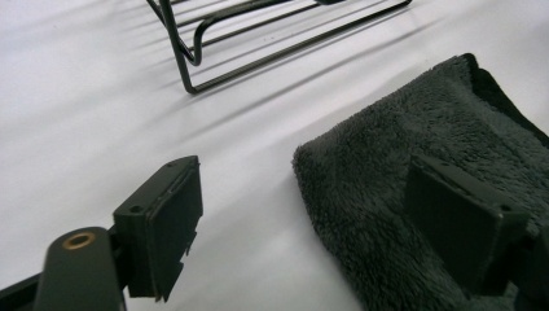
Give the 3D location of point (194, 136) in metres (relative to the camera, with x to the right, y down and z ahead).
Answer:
(-0.043, -0.010, 0.152)

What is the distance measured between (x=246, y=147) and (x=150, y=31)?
0.349 ft

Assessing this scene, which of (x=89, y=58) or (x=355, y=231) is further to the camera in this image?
(x=89, y=58)

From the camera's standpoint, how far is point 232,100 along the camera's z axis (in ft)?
0.546

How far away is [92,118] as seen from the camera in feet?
0.491

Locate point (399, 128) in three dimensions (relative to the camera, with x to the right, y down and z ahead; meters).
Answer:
(0.067, -0.014, 0.148)

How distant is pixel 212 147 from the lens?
15.1 cm

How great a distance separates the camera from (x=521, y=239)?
0.064 meters

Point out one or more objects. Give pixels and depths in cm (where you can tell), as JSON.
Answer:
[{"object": "rack", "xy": [194, 58]}, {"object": "towel", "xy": [364, 184], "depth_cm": 13.7}]

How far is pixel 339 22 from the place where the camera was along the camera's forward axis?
0.212 m

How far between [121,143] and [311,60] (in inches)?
5.04

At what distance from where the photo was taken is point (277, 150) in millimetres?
154

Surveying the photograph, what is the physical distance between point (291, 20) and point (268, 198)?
0.456 feet

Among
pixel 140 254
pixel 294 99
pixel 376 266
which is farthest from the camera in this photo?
pixel 294 99

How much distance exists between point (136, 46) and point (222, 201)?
0.117 m

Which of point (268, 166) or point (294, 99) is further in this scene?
point (294, 99)

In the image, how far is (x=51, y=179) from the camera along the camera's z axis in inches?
5.21

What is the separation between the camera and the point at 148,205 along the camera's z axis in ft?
0.215
